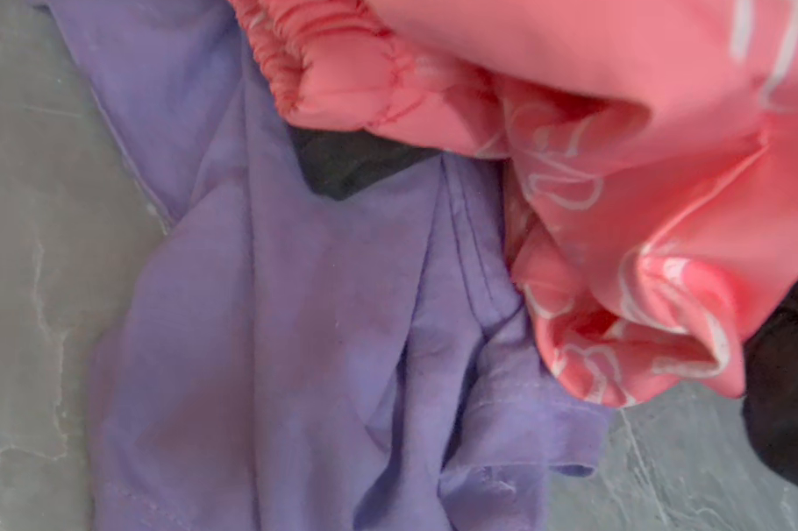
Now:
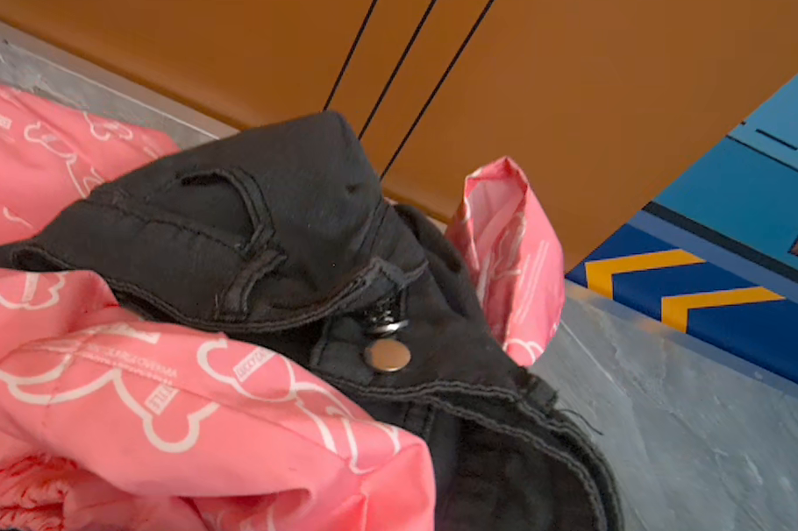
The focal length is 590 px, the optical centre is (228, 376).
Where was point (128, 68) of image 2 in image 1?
out of view
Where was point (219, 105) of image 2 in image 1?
out of view
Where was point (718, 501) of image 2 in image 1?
out of view
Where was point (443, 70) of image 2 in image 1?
out of view
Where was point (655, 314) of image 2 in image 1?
out of view
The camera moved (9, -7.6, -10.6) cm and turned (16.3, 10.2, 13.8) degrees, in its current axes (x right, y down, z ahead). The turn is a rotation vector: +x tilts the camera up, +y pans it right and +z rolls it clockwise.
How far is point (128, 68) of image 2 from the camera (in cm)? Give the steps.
In image 1: out of view, so can't triangulate
Estimated depth ≈ 52.6 cm
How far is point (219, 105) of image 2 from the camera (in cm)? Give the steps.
In image 1: out of view, so can't triangulate
Estimated depth ≈ 53.0 cm
